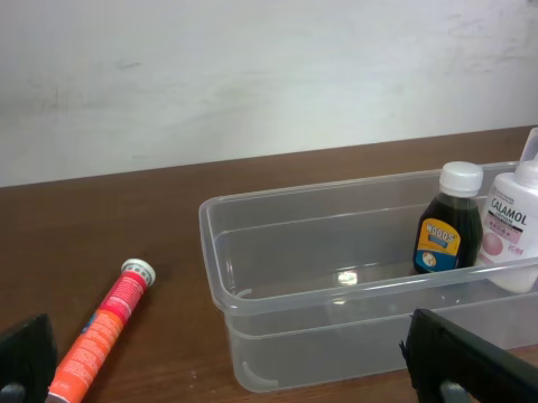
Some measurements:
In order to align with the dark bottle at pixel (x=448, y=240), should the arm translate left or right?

Right.

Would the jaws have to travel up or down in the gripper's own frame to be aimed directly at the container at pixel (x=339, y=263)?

To aim directly at the container at pixel (x=339, y=263), the end effector must shift, in its own frame, down.

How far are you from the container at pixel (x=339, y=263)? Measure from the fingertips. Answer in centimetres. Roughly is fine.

roughly 29 centimeters

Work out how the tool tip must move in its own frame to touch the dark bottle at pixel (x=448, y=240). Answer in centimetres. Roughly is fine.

Measured from the fingertips in the tool frame, the dark bottle at pixel (x=448, y=240) lies 19 centimeters to the right, 10 centimeters down and 20 centimeters forward.

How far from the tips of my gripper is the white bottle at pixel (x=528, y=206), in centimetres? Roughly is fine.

I'd put it at 32 centimeters.

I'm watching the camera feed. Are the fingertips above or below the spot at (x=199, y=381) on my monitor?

The fingertips appear above the spot at (x=199, y=381) in the photo.

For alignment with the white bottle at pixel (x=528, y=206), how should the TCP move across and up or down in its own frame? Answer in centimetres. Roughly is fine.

It's 24 centimeters to the right and 6 centimeters down.

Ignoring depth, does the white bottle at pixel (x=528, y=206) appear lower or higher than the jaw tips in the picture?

The white bottle at pixel (x=528, y=206) is higher in the picture.

